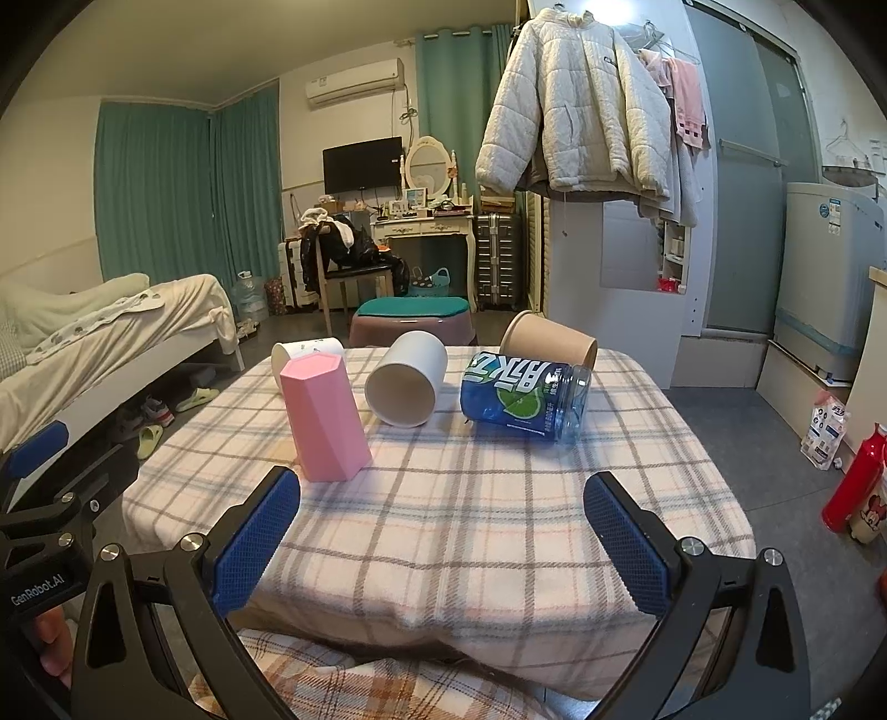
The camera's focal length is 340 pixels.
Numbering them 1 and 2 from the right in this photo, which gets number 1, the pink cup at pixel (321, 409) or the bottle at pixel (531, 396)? The bottle
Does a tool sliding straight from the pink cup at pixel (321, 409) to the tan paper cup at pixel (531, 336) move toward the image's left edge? No
